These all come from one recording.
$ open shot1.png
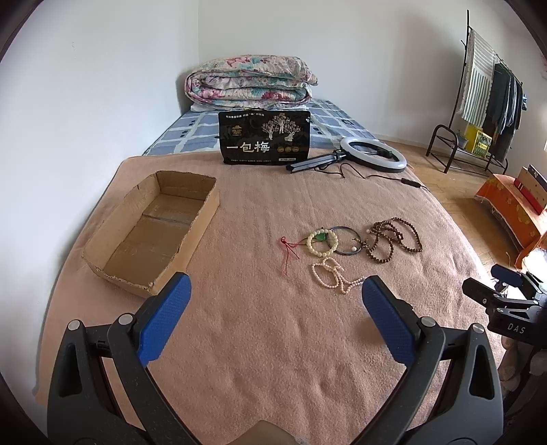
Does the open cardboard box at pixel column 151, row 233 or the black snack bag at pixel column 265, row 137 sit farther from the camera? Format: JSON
{"estimate": "black snack bag"}

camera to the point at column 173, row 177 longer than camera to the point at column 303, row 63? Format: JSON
{"estimate": false}

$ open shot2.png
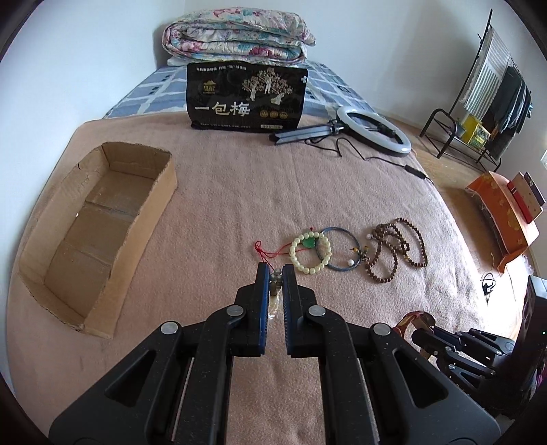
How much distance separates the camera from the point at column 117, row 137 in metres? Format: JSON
{"estimate_m": 0.357}

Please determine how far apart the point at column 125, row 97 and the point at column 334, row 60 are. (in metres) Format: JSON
{"estimate_m": 1.438}

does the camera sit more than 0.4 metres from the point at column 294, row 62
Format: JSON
{"estimate": true}

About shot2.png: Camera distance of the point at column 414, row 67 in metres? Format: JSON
{"estimate_m": 1.189}

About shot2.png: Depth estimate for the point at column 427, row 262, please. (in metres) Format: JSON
{"estimate_m": 0.292}

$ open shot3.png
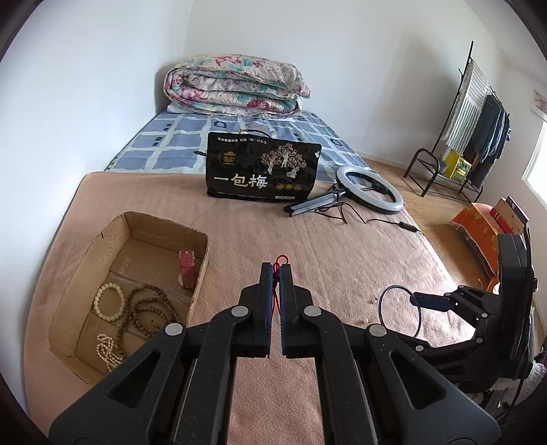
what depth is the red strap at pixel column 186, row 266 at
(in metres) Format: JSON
{"estimate_m": 0.255}

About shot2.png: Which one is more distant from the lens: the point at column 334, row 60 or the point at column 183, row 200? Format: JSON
{"estimate": "point at column 334, row 60"}

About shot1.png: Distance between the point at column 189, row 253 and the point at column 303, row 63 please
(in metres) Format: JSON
{"estimate_m": 1.150}

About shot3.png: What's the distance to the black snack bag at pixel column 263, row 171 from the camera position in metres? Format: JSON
{"estimate_m": 0.439}

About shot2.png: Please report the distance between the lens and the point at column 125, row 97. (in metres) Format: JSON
{"estimate_m": 0.541}

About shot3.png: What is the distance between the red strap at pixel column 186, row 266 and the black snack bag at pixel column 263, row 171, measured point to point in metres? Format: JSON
{"estimate_m": 0.260}

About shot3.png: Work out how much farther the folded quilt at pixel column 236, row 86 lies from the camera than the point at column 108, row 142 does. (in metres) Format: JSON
{"estimate_m": 0.406}

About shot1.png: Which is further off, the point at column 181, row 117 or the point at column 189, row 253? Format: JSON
{"estimate": "point at column 181, row 117"}

